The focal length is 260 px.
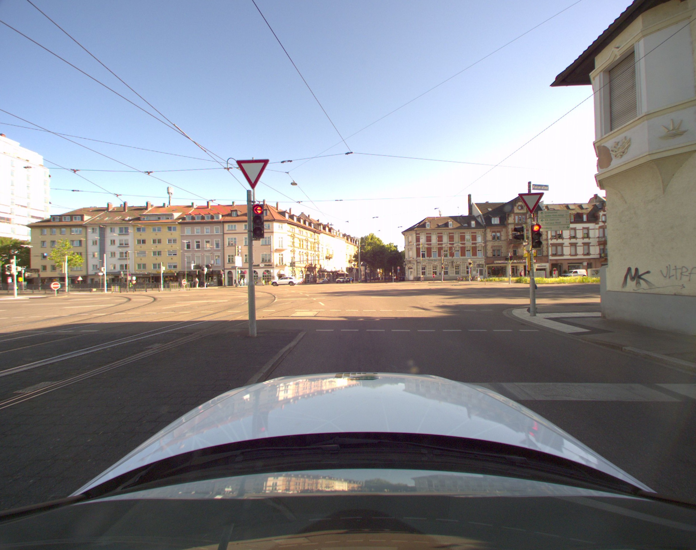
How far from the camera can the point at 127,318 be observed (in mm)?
9796

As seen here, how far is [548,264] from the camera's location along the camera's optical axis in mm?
56940

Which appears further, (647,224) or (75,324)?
(75,324)

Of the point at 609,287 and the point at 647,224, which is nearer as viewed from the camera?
the point at 647,224

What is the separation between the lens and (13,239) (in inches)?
2695

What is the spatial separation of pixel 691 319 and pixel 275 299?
53.3 ft

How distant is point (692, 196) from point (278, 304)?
13.6 m

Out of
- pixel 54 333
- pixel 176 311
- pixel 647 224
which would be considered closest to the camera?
pixel 647 224

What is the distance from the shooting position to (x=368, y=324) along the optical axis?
7757mm

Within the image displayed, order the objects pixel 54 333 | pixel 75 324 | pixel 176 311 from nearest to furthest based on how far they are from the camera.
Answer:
pixel 54 333 → pixel 75 324 → pixel 176 311

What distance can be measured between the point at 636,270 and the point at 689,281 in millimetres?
1044

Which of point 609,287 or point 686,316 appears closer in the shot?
point 686,316

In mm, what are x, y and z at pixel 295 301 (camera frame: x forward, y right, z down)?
(14300, -3140, 1550)

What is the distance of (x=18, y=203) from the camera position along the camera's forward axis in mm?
76168

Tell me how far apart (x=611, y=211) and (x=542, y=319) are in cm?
354

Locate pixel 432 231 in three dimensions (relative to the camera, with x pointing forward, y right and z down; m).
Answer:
(57.53, 17.50, -9.12)

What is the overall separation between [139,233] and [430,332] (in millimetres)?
72620

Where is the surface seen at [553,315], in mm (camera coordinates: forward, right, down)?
(8648, 6662, 1387)

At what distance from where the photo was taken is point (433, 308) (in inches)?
440

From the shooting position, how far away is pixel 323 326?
751 centimetres

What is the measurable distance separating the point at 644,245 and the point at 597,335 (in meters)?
2.74

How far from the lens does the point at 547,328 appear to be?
7.16 meters

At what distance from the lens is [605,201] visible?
740 centimetres
